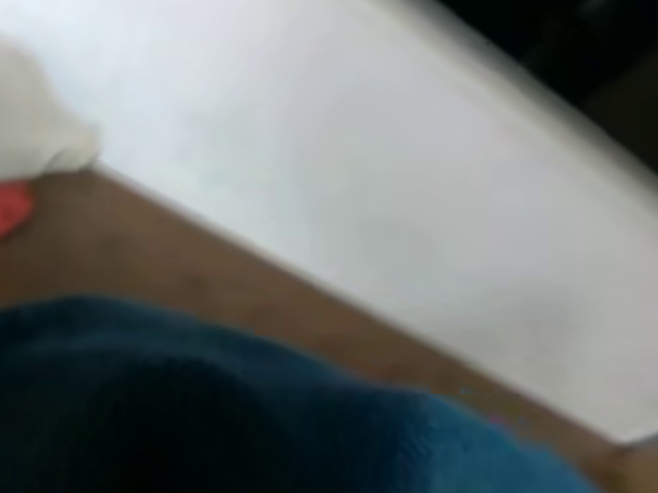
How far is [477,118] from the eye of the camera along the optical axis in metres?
0.666

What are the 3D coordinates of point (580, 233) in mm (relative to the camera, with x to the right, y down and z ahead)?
(309, -16, 781)

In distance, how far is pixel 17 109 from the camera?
0.513 meters

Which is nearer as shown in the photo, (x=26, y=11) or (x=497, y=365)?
(x=26, y=11)

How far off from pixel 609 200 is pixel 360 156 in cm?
30.0

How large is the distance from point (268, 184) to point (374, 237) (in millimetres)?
161

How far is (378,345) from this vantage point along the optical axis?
2.898 ft

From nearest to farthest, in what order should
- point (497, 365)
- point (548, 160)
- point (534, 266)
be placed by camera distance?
point (548, 160)
point (534, 266)
point (497, 365)

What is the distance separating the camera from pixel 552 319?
90.7 cm

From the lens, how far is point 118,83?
64.4cm

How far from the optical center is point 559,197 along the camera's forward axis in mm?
740

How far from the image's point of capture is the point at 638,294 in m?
0.858

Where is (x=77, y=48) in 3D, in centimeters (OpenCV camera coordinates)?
(-27.0, -21.3, 61.4)

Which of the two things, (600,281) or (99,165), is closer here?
(99,165)

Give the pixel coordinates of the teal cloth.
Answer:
(217, 457)

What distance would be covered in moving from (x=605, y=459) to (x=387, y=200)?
2.259 ft

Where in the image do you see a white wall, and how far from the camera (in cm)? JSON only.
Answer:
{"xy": [365, 164], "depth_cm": 71.5}

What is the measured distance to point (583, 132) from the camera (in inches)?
28.06

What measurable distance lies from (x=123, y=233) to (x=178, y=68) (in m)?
0.209
